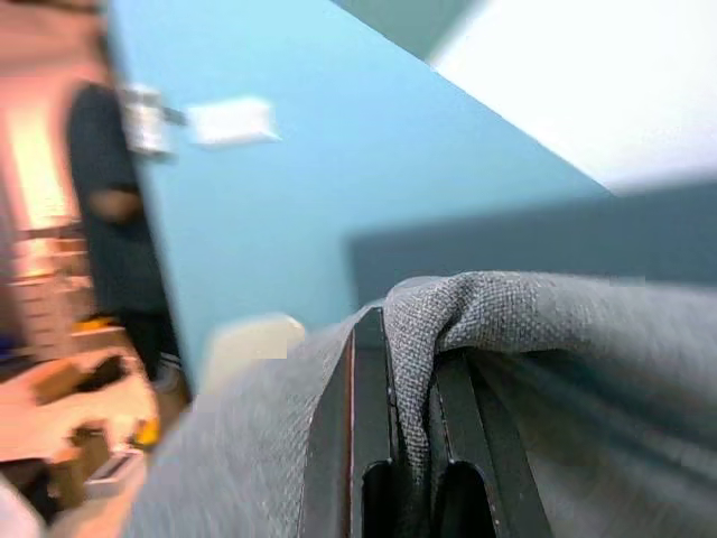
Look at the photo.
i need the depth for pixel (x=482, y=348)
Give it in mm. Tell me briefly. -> The range from the camera to pixel (x=482, y=348) is 87 mm.
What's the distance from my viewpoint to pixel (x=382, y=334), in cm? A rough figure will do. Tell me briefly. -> The estimated depth of pixel (x=382, y=334) from the camera is 9 cm.
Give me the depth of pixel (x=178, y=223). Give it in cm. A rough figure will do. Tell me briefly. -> Pixel (x=178, y=223) appears at a camera distance of 91 cm.
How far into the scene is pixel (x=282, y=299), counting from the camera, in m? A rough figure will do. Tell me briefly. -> Pixel (x=282, y=299) sits 0.90 m from the camera.
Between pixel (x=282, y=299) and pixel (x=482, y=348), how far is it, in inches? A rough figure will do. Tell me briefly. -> Taking depth into account, pixel (x=482, y=348) and pixel (x=282, y=299) are 33 in apart.
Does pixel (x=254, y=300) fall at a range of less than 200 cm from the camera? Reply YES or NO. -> YES.
